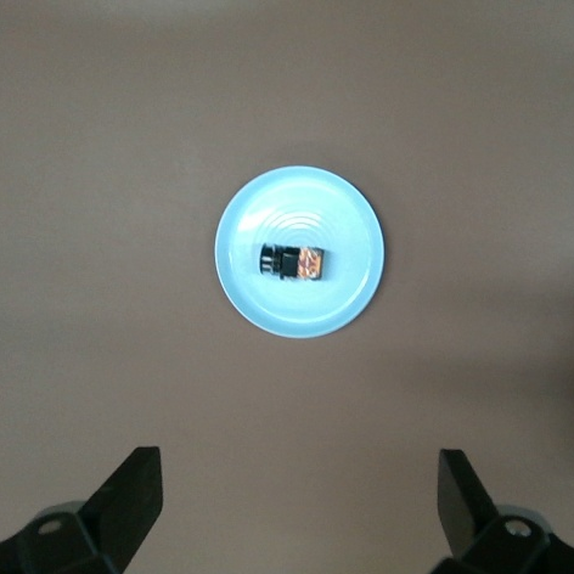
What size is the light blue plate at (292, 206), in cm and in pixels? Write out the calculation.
Physical size ≈ 18.6 cm
Edge pixels: (299, 167), (299, 337)
Size in pixels = 337 − 167 = 170 px
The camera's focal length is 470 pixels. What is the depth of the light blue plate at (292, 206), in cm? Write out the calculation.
Distance from the camera = focal length × physical size ÷ size in pixels = 470 × 18.6 ÷ 170 = 51.4 cm
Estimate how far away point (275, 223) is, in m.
0.52
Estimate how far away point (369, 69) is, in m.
0.50
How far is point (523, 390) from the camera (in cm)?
52.2
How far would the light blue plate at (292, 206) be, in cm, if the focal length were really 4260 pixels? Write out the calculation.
Distance from the camera = focal length × physical size ÷ size in pixels = 4260 × 18.6 ÷ 170 = 466.1 cm
